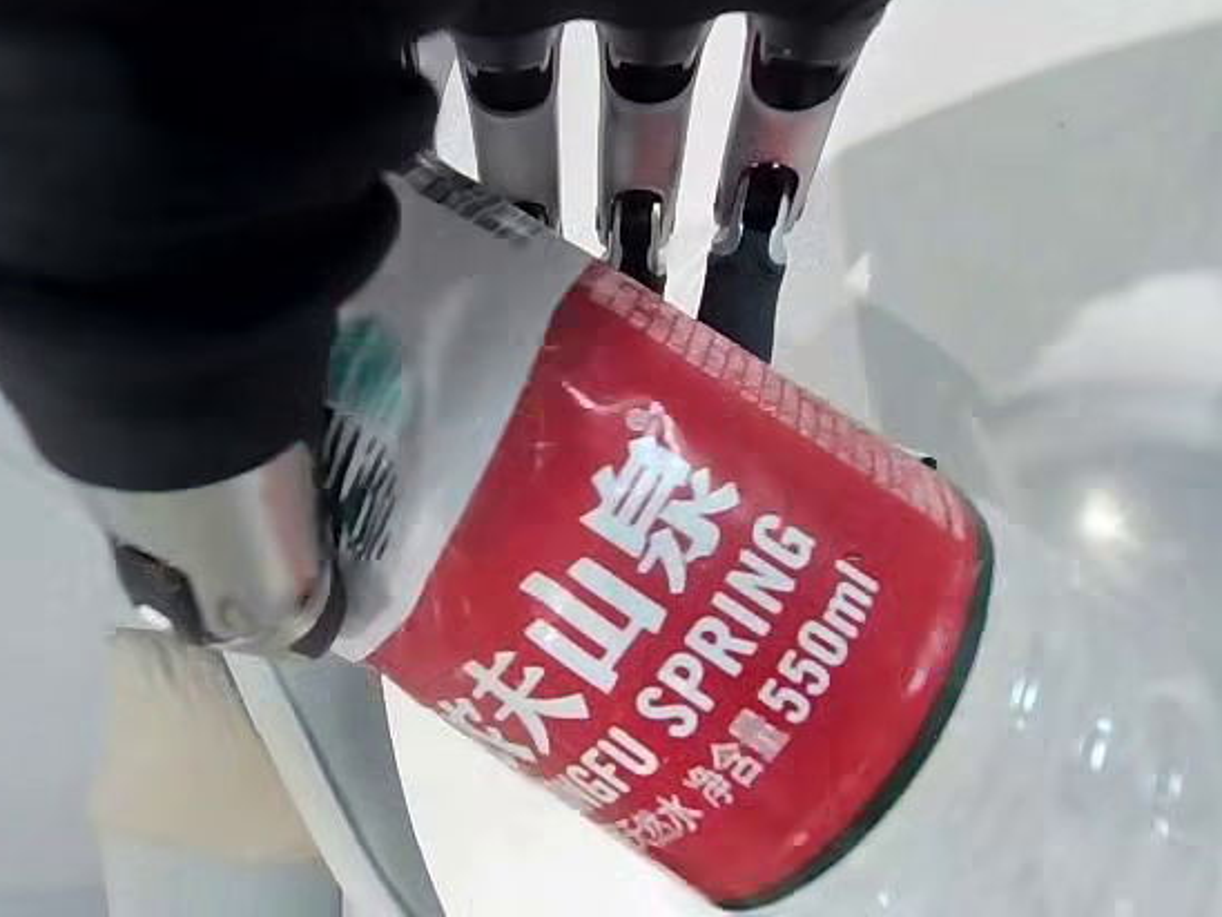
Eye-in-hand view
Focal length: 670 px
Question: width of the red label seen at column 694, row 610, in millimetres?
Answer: Close to 53 millimetres.

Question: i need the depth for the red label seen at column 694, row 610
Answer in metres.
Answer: Maybe 0.070 metres.

